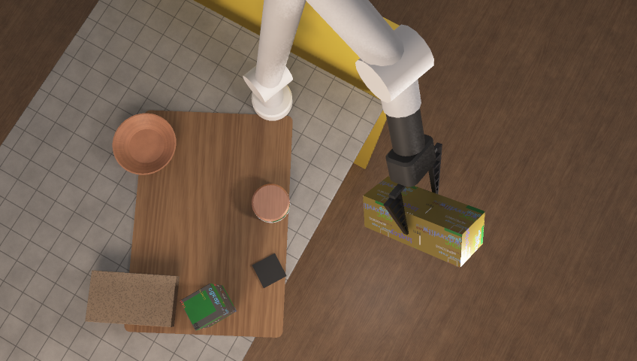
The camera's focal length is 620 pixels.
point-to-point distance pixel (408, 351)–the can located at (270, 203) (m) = 1.1
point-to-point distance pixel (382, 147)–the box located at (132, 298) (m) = 1.3
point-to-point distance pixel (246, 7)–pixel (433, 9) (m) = 1.2
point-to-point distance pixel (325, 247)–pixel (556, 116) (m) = 1.0
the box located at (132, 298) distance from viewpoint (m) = 1.3
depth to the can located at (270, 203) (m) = 1.4
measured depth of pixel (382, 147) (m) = 2.4
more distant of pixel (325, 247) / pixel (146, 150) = pixel (325, 247)
